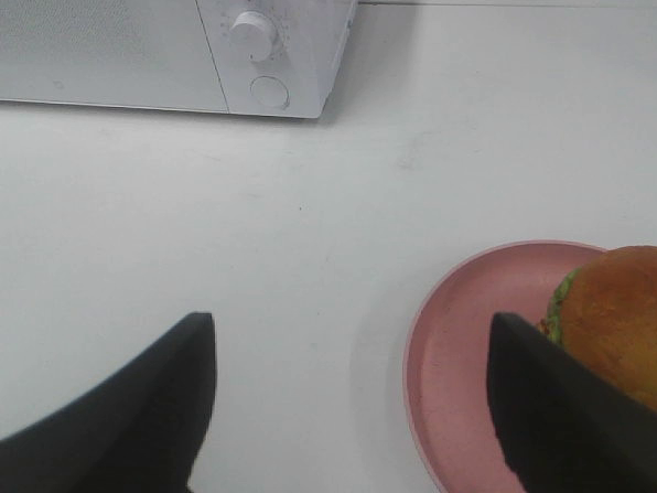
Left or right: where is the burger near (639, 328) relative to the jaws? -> Right
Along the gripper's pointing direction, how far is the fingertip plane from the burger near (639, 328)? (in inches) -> About 5.3 inches
